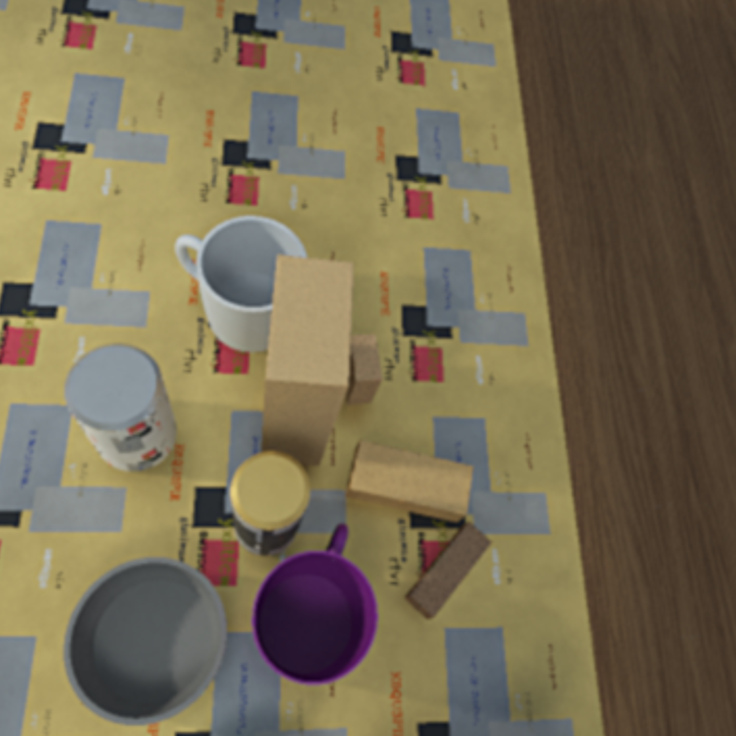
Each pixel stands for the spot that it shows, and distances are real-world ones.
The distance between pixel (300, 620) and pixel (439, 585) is 114 mm.
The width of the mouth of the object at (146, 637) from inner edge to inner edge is 102 mm.
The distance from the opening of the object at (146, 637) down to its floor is 41 mm.
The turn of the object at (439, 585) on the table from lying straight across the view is 48°.
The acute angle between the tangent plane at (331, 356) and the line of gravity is 90°.
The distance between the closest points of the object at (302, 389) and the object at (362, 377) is 16 mm.
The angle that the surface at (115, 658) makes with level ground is 0°.
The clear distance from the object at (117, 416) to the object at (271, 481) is 75 mm.
